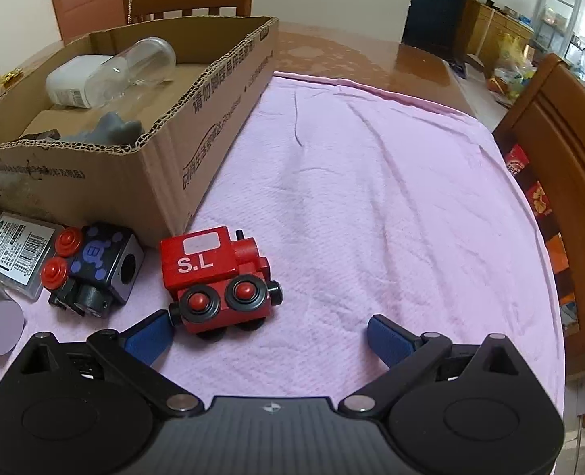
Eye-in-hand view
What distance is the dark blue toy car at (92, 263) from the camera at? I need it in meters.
0.128m.

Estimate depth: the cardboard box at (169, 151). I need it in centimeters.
12.5cm.

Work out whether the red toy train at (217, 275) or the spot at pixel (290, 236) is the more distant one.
The spot at pixel (290, 236).

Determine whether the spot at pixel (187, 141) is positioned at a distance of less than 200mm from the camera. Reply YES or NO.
YES.

